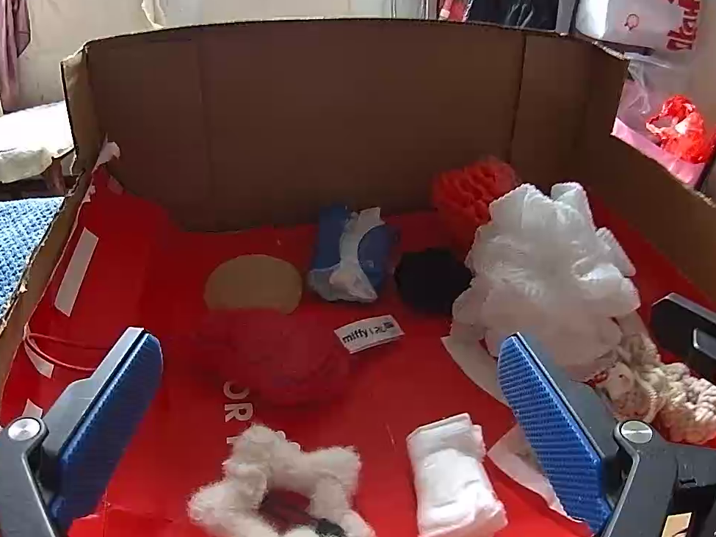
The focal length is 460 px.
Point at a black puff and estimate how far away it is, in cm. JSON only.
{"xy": [431, 278], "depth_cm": 23.1}
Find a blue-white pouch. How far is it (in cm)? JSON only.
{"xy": [350, 253], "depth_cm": 25.1}
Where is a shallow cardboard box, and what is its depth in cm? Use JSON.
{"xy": [354, 109], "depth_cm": 27.4}
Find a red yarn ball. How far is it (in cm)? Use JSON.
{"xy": [273, 355], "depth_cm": 17.9}
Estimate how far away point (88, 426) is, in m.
0.070
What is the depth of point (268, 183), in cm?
29.0
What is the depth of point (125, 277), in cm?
22.3
